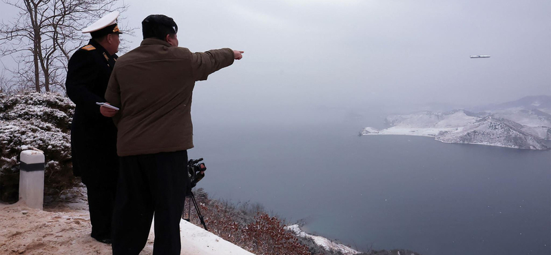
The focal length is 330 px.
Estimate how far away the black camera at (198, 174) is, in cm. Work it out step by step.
Opposite edges: (190, 159), (194, 186)
Actual size ≈ 25.4 cm
Size in the image = √((194 - 190)² + (186 - 159)²) = 27 px
Distance from the camera = focal length × actual size / size in the image = 330 × 25.4 / 27 = 310.4 cm
